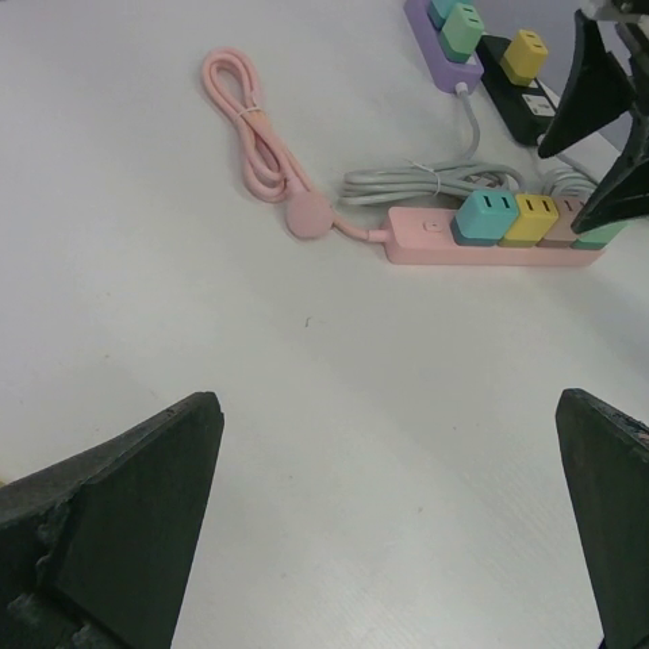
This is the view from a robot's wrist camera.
The approach depth from the fingertips to the teal plug at pixel (484,219) is about 291 mm.
To line up with the teal plug at pixel (484,219), the gripper must shift right.
